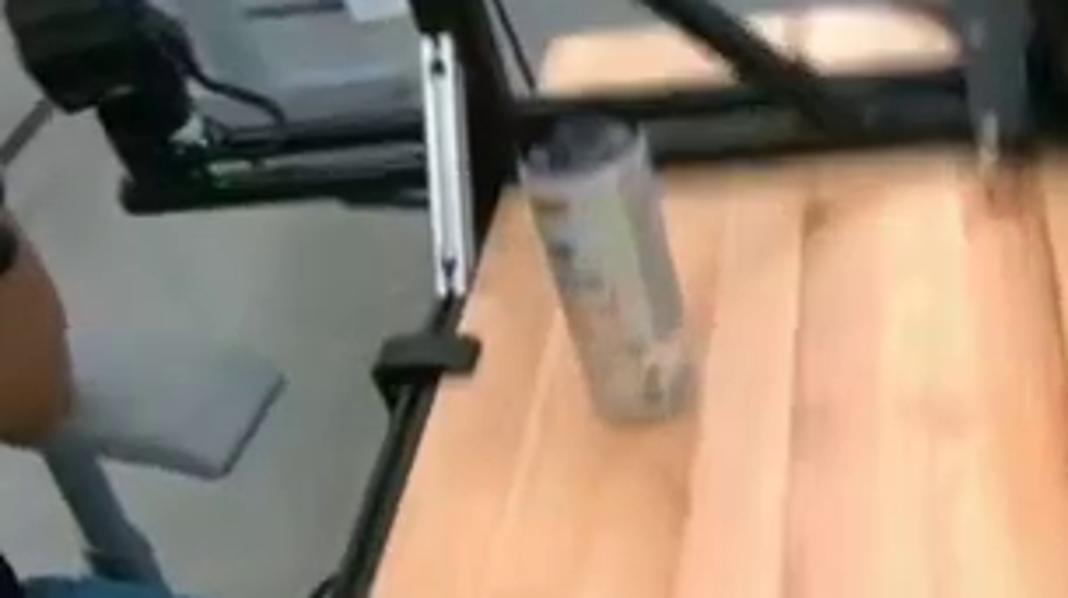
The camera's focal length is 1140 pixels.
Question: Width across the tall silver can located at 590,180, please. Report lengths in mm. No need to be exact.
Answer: 53

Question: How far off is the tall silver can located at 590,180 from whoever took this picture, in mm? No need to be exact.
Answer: 478

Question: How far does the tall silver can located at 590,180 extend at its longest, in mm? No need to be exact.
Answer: 157

